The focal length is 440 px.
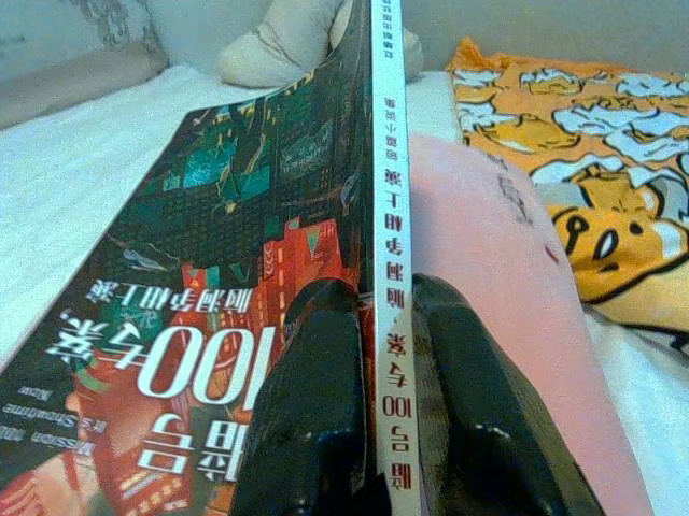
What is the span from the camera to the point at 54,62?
918 mm

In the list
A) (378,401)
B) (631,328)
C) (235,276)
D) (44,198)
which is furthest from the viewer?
(44,198)

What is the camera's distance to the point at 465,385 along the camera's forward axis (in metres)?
0.062

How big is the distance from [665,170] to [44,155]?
83.8cm

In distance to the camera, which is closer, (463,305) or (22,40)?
(463,305)

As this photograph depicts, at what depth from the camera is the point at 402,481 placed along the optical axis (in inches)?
2.66

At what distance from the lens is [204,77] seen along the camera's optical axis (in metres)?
1.096

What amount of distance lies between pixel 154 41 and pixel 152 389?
4.261ft

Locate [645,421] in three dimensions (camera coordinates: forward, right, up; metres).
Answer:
(0.243, 0.168, -0.093)

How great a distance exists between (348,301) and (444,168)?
0.577ft

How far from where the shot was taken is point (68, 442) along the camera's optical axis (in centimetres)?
13.2

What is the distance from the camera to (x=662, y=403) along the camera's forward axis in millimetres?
251

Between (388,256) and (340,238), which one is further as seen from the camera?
(340,238)

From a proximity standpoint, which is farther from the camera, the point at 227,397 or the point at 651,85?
the point at 651,85

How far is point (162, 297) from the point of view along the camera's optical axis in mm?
167

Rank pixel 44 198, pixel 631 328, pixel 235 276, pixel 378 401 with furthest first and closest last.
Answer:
pixel 44 198 > pixel 631 328 > pixel 235 276 > pixel 378 401

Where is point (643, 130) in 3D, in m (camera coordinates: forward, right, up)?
(0.643, 0.442, 0.183)

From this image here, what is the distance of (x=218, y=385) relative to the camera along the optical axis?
140 mm

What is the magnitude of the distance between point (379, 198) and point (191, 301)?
106mm

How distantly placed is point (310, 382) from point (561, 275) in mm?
167

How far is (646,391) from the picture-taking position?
0.850 feet

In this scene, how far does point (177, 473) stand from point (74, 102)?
1.020 m

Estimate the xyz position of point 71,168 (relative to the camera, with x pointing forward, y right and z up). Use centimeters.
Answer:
(60.8, -37.6, 12.0)
